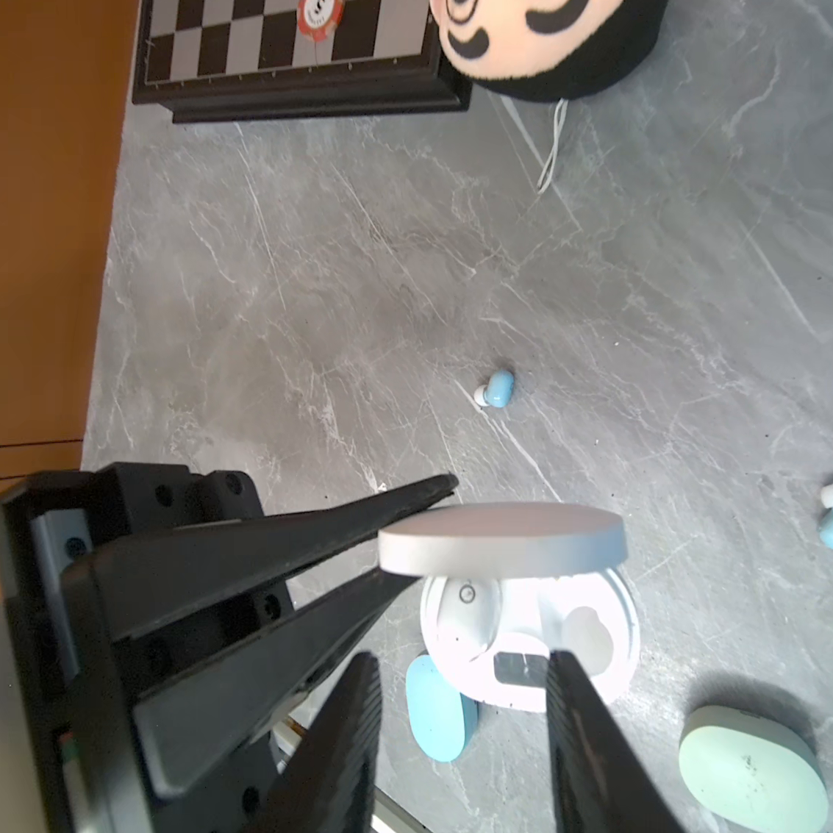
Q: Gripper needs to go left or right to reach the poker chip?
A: left
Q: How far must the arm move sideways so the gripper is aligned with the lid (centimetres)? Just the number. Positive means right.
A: 0.9
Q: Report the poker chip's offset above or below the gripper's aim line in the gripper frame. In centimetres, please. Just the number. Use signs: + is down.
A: -15.4
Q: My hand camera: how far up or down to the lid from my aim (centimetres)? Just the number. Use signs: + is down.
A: -1.6
